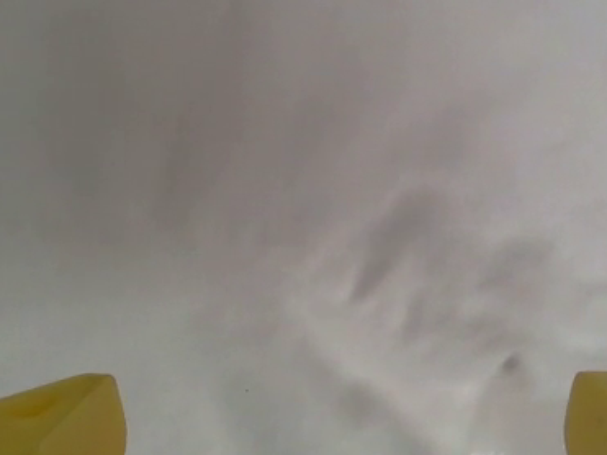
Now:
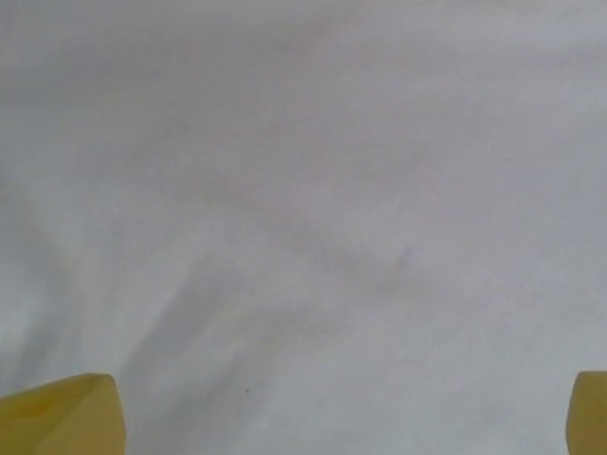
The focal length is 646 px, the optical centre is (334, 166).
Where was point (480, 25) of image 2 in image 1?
out of view
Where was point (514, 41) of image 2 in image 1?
out of view
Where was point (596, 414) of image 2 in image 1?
on the gripper
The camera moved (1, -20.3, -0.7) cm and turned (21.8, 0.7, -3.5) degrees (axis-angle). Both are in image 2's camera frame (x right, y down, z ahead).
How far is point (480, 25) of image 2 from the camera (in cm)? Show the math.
In image 1: out of view, so can't triangulate
Depth ≈ 32.5 cm
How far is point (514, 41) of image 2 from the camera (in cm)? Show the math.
In image 1: out of view, so can't triangulate
Depth ≈ 32.9 cm
